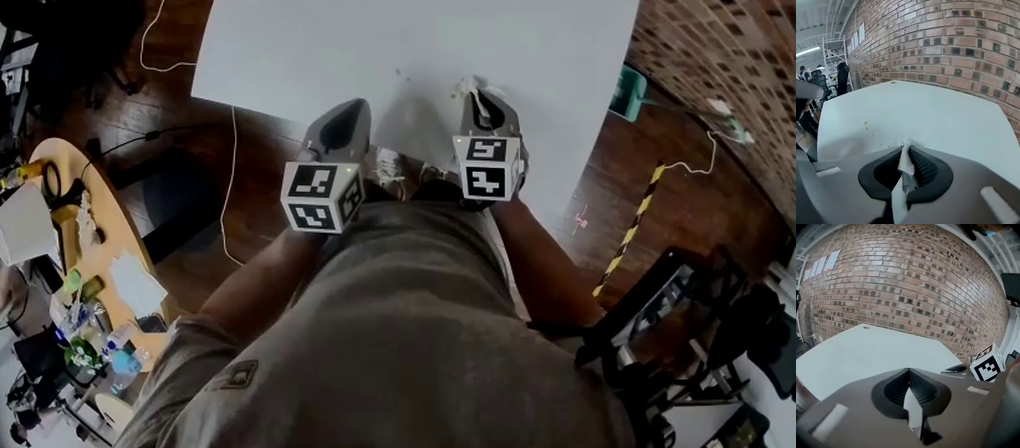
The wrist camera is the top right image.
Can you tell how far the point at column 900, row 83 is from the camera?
About 21.8in from the camera.
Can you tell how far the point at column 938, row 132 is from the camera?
About 6.0in from the camera.
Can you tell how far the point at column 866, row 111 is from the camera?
About 9.0in from the camera.
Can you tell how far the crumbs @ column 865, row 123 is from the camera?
About 7.0in from the camera.
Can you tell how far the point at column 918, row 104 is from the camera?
About 10.3in from the camera.
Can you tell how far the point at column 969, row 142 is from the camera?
About 4.8in from the camera.
